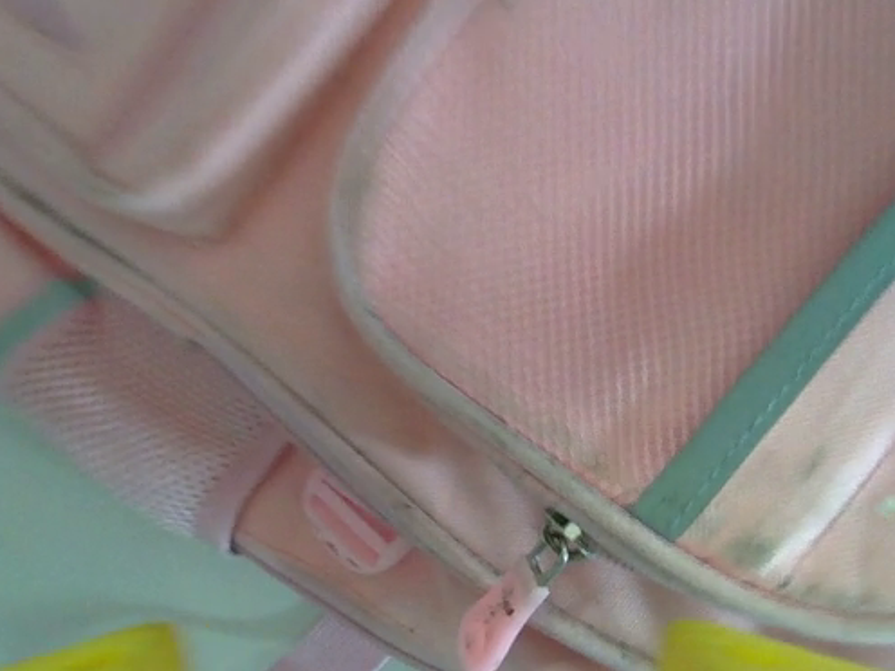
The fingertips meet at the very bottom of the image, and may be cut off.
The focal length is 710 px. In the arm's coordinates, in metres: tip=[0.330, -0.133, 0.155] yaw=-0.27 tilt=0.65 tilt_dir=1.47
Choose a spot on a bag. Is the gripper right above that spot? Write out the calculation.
Bag: pixel (625, 235)
Where the gripper would land: (460, 602)
Error right in the picture ≈ 0.036 m
Error up in the picture ≈ 0.070 m
Picture right, in the arm's axes = (cos(yaw), sin(yaw)) = (cos(-0.27), sin(-0.27)) = (0.964, -0.267)
Picture up, in the arm's axes = (-sin(yaw), cos(yaw)) = (0.267, 0.964)
Move = error right × picture right + error up × picture up = 0.036 × (0.964, -0.267) + 0.070 × (0.267, 0.964) = (0.053, 0.058) m
Target = tip + move = (0.330, -0.133) + (0.053, 0.058) = (0.383, -0.075) m
Distance to move = √(0.053² + 0.058²) = 0.079 m
Lined up (within 0.02 m)? 0.079 ≥ 0.02, so no
